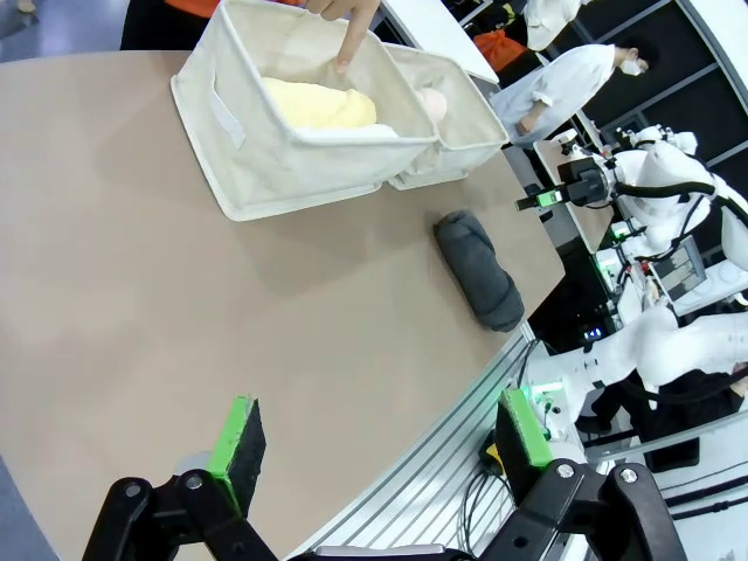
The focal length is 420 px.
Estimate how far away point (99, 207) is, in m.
0.341
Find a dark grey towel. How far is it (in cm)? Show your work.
Location: (489, 289)
Edge pixels: (449, 214), (510, 330)
Size in the image = sqrt((510 - 449)^2 + (330 - 214)^2) = 131 px
Real size ≈ 21.4 cm
Depth = focal length * real size / size in the image = 420 * 21.4 / 131 = 68.6 cm
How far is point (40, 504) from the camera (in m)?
0.217
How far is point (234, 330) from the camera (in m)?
0.398
